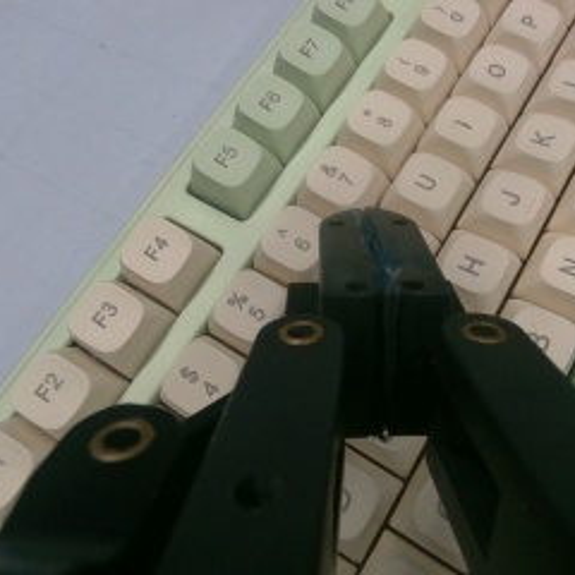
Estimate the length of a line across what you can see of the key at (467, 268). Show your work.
Actual size ≈ 1.6 cm
Edge pixels: (442, 254), (507, 290)
Size in the image = √((507 − 442)² + (290 − 254)²) = 74 px
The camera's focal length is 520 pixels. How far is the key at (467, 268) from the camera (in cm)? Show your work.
Distance = focal length × actual size / size in the image = 520 × 1.6 / 74 = 11.2 cm
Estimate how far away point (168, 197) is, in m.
0.135
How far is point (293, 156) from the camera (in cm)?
13.6
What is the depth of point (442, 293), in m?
0.084
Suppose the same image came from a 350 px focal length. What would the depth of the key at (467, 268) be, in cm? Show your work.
Distance = focal length × actual size / size in the image = 350 × 1.6 / 74 = 7.6 cm
